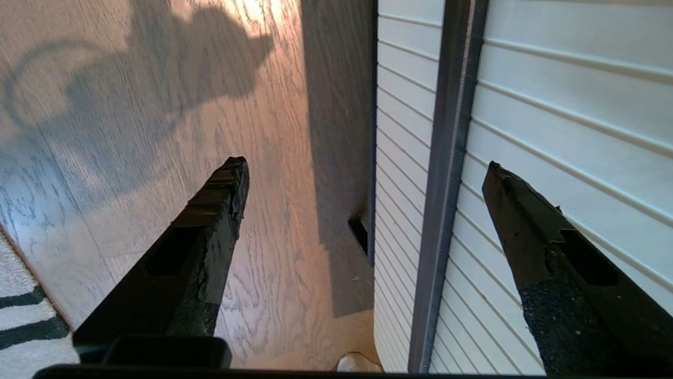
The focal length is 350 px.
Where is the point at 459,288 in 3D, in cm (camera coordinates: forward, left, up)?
(25.1, -8.9, -7.2)

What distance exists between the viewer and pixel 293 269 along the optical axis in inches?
22.86

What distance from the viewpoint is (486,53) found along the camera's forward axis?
0.183 m

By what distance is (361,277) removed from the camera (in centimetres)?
63.7

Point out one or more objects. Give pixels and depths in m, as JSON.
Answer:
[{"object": "drawer handle bar", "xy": [443, 185], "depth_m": 0.230}]

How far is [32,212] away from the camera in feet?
1.362

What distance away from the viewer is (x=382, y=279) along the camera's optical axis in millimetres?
435

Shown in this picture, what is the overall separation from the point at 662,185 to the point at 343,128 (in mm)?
389

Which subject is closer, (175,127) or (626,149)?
(626,149)

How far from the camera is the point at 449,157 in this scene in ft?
0.714

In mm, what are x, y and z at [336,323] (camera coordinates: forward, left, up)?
(679, 0, -262)

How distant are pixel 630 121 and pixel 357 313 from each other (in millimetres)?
624

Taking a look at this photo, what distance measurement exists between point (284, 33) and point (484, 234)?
1.048 feet

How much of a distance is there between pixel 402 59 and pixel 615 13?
170 millimetres

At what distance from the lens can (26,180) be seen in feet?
1.301

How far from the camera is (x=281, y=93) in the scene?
434mm

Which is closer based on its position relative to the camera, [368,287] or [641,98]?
[641,98]

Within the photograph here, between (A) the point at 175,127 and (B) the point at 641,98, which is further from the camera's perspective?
(A) the point at 175,127
